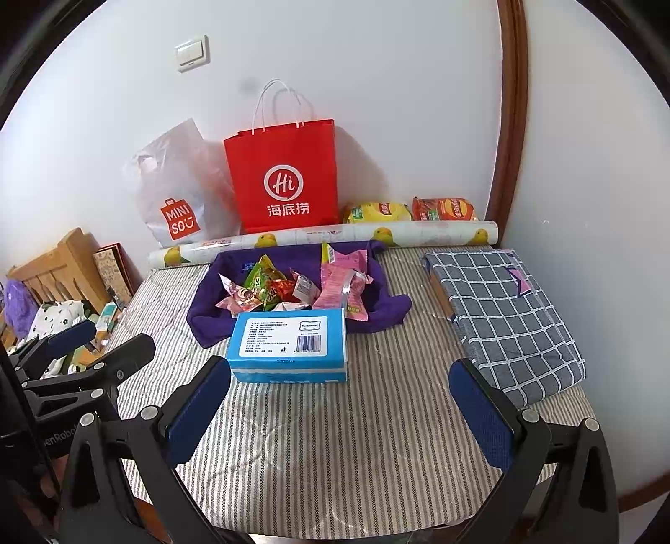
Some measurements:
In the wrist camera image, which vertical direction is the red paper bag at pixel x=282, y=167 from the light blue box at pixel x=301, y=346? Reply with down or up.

up

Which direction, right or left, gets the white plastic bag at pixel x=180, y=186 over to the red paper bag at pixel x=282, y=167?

right

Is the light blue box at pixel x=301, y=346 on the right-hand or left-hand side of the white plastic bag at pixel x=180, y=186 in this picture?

right

